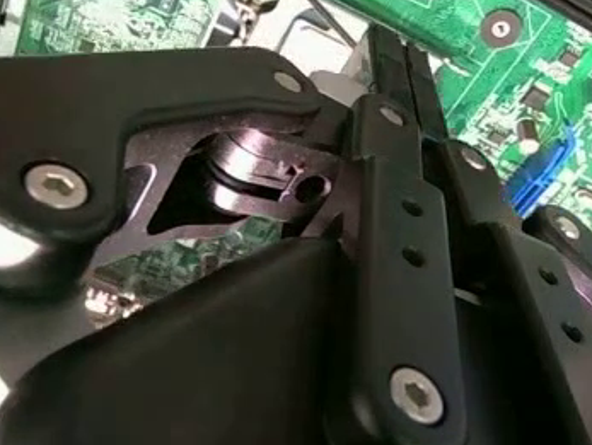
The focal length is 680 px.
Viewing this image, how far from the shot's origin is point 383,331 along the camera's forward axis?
2.95 inches

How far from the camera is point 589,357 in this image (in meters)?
0.088

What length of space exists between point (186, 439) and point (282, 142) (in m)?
0.064

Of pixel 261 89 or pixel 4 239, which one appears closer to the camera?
pixel 4 239

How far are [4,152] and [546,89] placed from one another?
0.170 meters

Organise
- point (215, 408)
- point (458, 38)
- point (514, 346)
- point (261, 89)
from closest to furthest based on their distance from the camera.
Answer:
1. point (215, 408)
2. point (514, 346)
3. point (261, 89)
4. point (458, 38)

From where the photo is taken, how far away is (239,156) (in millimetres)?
118

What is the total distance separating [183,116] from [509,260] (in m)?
0.053

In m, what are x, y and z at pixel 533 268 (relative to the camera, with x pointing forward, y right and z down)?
(0.100, 0.036, 0.007)

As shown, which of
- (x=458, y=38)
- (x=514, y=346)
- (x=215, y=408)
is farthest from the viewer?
(x=458, y=38)

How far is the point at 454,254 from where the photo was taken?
115mm

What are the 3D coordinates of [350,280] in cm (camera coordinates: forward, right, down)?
(8.4, 0.7, 0.7)

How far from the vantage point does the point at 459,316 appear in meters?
0.097

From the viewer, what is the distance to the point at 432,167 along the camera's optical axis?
0.132 meters

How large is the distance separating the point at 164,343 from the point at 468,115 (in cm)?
16.2

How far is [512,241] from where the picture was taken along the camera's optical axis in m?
0.105

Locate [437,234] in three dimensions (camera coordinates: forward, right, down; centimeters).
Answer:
(9.7, 2.1, 0.2)

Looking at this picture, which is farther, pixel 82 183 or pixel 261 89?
pixel 261 89

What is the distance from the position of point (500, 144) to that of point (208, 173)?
126 mm

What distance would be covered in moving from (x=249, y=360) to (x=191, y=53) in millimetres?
59

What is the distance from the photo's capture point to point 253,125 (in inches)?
4.44

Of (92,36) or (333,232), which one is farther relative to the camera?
(92,36)

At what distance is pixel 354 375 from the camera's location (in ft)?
0.225
